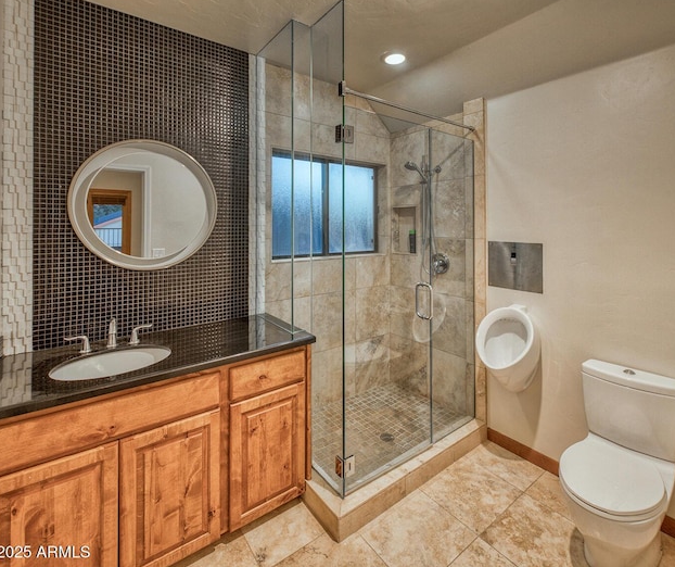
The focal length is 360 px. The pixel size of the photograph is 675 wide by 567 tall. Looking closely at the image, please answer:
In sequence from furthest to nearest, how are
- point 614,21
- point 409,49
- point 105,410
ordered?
1. point 409,49
2. point 614,21
3. point 105,410

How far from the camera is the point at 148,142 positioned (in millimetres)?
1931

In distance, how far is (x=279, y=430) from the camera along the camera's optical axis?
1.79 m

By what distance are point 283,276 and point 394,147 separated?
1232 millimetres

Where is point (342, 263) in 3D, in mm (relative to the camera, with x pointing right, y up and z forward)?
(25, 99, 1779)

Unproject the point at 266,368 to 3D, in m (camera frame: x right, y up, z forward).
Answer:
(-0.34, -0.41, 1.75)

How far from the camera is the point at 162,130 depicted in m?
1.99

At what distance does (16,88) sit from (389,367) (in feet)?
8.47

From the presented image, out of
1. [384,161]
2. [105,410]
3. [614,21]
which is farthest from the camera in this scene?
[384,161]

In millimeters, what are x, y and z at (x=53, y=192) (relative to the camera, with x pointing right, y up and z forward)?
(-1340, 428, 1729)

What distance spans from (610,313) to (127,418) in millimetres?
2351

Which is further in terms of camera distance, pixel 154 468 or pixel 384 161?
pixel 384 161

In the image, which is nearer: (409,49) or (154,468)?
(154,468)

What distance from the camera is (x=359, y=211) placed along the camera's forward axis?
2368 millimetres

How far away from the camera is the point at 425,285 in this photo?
258 cm

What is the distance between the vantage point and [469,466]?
228 cm

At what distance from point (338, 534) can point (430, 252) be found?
5.87 feet

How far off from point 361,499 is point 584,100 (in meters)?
2.41

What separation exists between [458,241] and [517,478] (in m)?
1.55

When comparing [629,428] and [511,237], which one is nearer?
[629,428]

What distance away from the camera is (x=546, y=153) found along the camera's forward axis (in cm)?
214

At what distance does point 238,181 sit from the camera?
89.5 inches

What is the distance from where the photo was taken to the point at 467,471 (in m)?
2.23
